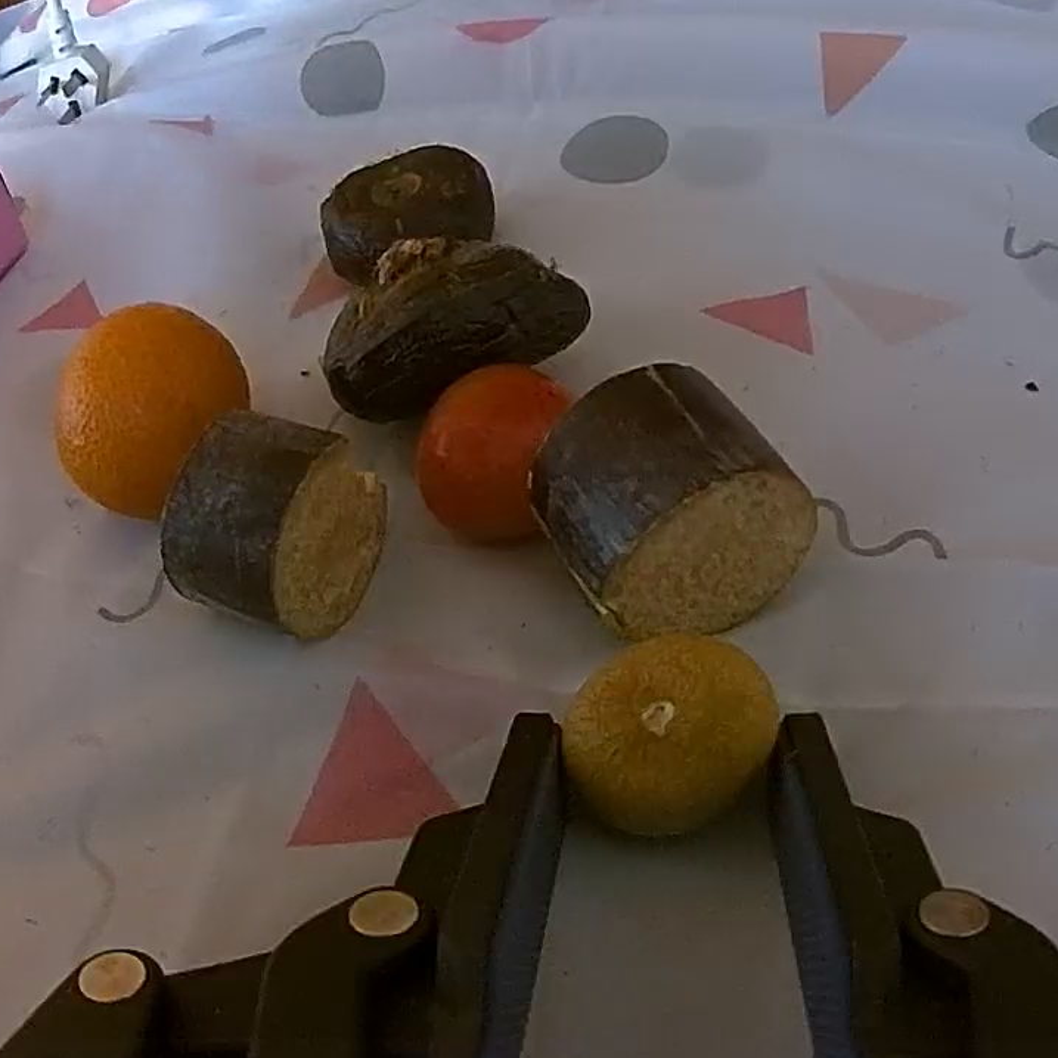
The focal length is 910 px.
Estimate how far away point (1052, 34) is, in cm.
30.0
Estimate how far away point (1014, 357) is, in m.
0.18
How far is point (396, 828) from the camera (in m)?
0.12
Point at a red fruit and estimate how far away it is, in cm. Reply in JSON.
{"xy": [483, 431], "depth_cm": 14.2}
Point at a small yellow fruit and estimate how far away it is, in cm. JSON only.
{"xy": [672, 723], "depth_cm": 10.7}
